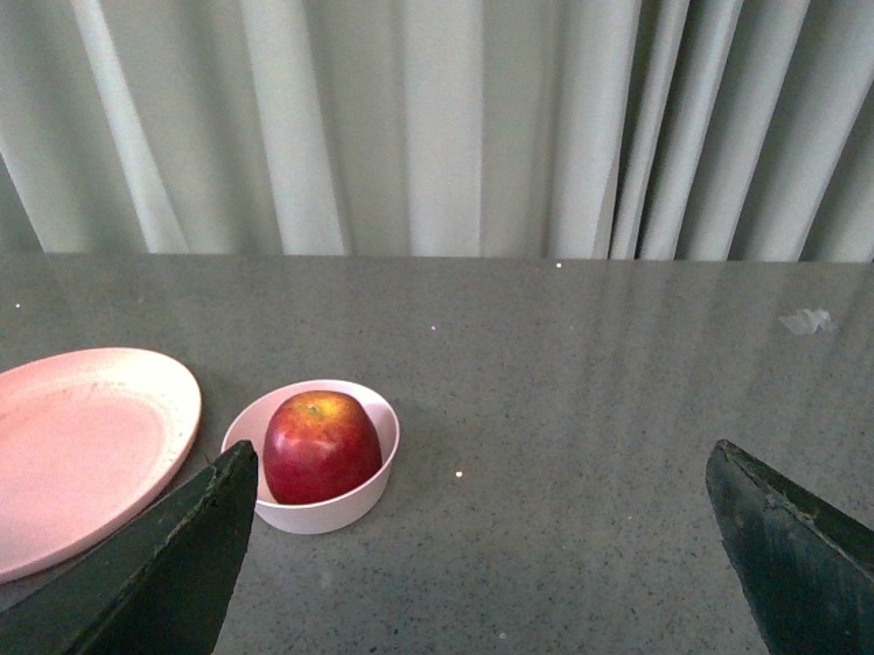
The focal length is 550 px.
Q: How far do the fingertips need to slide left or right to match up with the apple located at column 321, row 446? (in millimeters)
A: Lining my fingers up with the apple located at column 321, row 446 takes a sideways move of 81 mm to the left.
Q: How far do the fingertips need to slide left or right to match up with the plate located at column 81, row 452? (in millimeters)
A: Lining my fingers up with the plate located at column 81, row 452 takes a sideways move of 291 mm to the left.
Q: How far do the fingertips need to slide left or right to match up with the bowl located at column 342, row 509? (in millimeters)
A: Lining my fingers up with the bowl located at column 342, row 509 takes a sideways move of 70 mm to the left.
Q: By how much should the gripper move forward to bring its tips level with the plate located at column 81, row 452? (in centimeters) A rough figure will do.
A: Along where the gripper points, the separation between its tips and the plate located at column 81, row 452 is 25 cm.
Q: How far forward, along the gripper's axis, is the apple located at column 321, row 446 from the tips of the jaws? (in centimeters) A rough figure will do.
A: Projected onto the approach axis, the distance from the fingertips to the apple located at column 321, row 446 comes to 18 cm.
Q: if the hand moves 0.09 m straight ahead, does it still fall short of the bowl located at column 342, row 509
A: yes
